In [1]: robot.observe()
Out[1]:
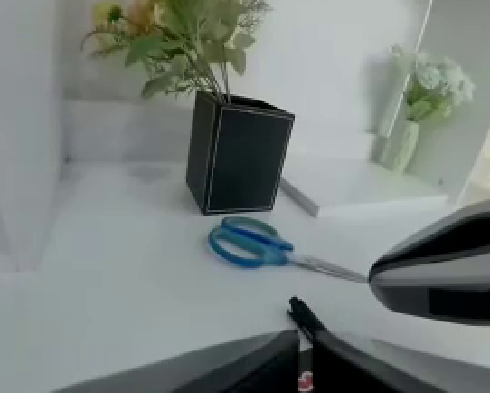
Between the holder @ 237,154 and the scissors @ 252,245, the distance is 3.6in.
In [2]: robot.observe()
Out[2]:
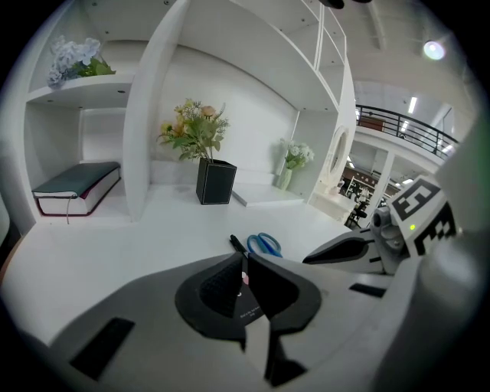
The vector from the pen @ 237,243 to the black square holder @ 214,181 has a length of 6.8in.
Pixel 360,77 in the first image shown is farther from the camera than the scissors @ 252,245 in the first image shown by 10.9in.
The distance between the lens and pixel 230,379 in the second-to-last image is 2.6in.
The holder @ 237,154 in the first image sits 10.9in from the camera.
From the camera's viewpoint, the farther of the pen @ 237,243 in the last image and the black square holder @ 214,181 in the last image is the black square holder.
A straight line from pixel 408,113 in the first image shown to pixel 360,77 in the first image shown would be 5.2in long.
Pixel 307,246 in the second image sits 10.0in from the camera.
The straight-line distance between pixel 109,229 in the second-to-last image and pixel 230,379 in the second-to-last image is 8.6in.
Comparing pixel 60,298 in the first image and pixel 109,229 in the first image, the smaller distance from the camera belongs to pixel 60,298 in the first image.
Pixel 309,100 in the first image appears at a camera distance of 19.9in.
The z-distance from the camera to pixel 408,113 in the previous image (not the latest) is 20.3in.
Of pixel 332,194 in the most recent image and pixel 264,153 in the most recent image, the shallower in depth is pixel 264,153 in the most recent image.
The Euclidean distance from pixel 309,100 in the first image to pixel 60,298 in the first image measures 19.3in.
